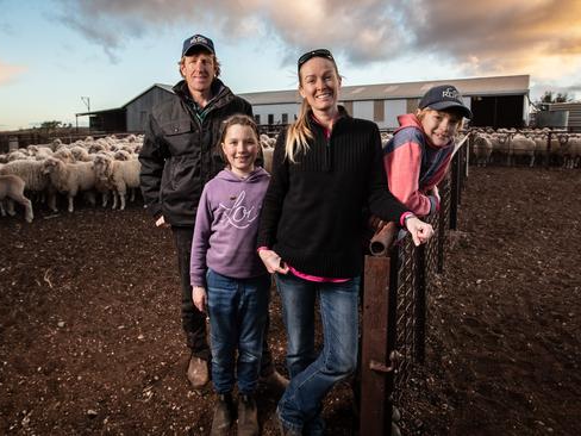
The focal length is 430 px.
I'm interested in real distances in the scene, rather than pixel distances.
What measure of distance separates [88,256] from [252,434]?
4879 mm

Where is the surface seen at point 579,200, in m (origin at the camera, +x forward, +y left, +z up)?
(10.66, -7.07, 0.42)

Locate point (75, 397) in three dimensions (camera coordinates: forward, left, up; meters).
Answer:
(3.26, 1.65, -1.37)

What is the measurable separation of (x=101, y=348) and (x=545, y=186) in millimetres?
13077

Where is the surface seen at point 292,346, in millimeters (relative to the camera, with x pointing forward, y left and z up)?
(2456, -9, -732)

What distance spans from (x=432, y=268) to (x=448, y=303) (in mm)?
923

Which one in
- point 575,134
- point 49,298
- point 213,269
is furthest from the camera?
point 575,134

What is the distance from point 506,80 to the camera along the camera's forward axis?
40.8 metres

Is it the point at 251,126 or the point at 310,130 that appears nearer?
the point at 310,130

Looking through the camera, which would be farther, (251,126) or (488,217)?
(488,217)

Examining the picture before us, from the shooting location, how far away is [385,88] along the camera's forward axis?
46.3 m

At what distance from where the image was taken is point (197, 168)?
299 cm

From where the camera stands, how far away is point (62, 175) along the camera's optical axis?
964 cm

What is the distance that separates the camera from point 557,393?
130 inches

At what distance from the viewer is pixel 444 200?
5.48 m

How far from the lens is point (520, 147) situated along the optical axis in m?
19.4

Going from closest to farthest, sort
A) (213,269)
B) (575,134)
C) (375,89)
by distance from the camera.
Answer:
(213,269), (575,134), (375,89)

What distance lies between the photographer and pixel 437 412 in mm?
3051

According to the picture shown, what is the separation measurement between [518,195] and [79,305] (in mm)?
10691

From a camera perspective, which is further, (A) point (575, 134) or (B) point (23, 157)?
(A) point (575, 134)

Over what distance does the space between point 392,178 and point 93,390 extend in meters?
2.82

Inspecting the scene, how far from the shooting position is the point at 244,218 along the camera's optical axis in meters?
2.58

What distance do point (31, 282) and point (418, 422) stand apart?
16.3ft
